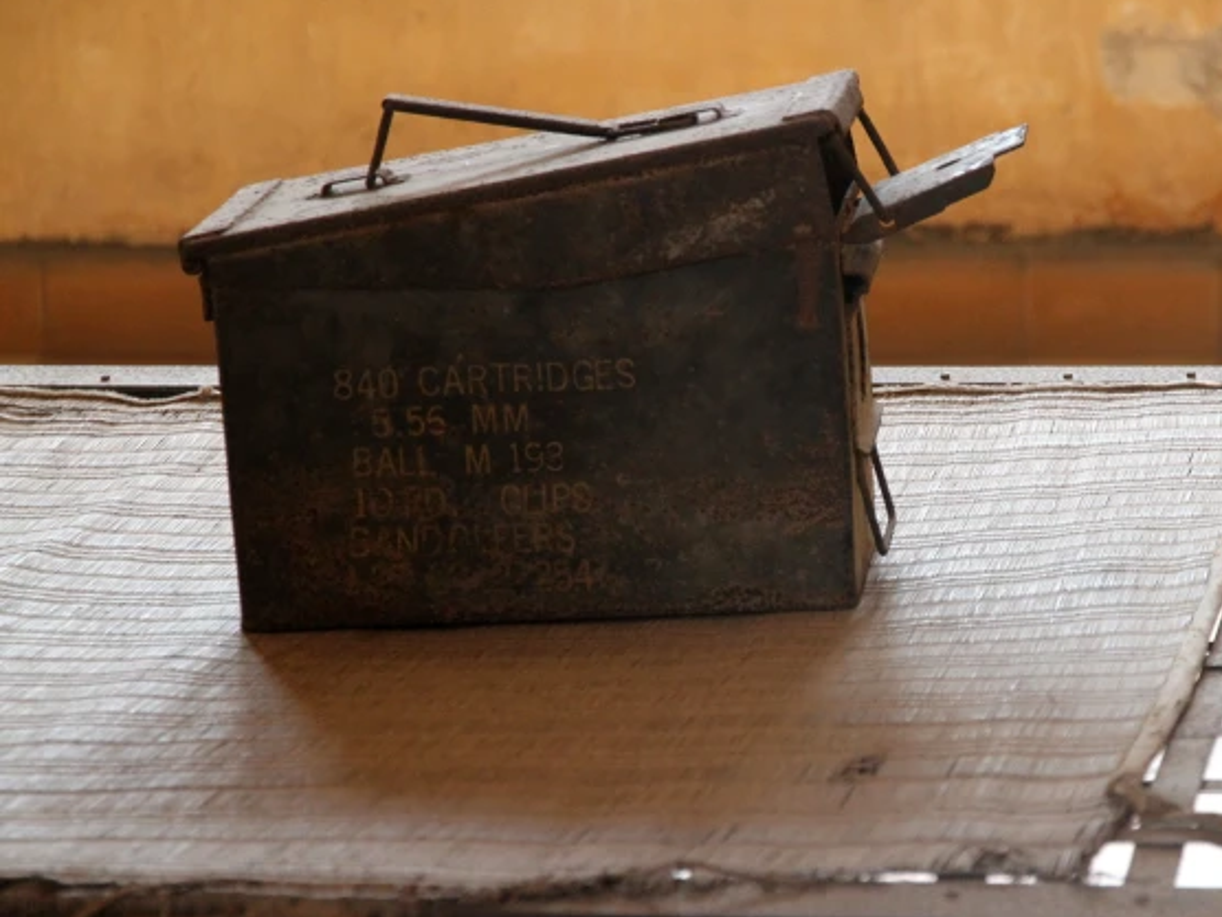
| the ammo box lid actual length | 0.30 m |
| distance between the folded metal handle at x=502, y=119 and the rusty ammo can at x=563, y=363 | 0.11 m |
| the folded metal handle at x=502, y=119 end-to-end length | 0.18 m |
